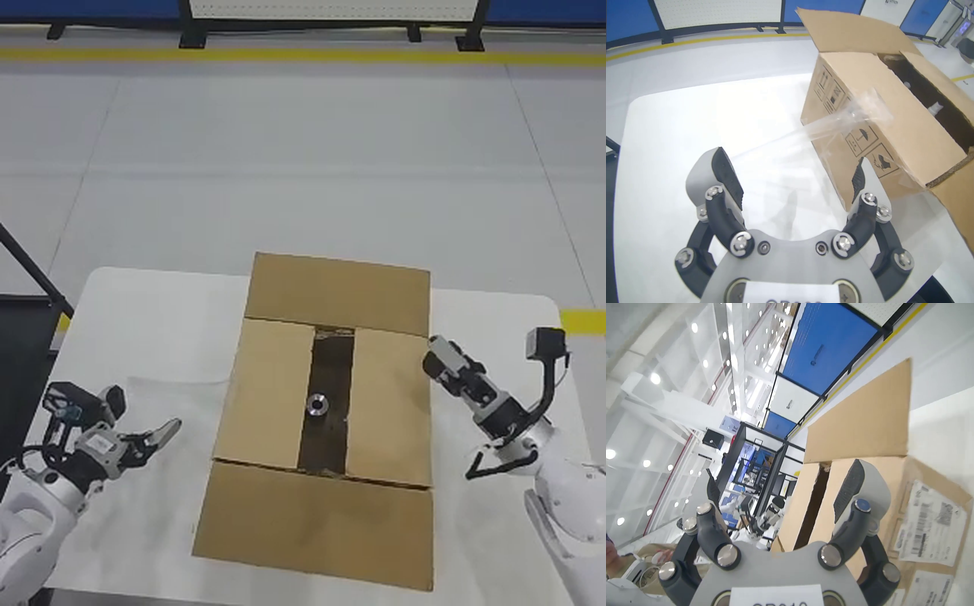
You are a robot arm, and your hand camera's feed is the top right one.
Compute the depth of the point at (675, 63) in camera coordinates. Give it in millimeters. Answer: The estimated depth of the point at (675, 63) from the camera is 1305 mm.
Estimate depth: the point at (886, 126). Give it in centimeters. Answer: In camera coordinates, the point at (886, 126) has a depth of 15.8 cm.
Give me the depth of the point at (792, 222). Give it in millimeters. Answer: The estimated depth of the point at (792, 222) from the camera is 239 mm.
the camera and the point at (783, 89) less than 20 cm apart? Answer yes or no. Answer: No.
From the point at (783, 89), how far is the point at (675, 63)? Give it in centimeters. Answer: Straight-line distance, the point at (783, 89) to the point at (675, 63): 164.7 cm.
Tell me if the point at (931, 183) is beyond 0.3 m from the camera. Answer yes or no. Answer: No.
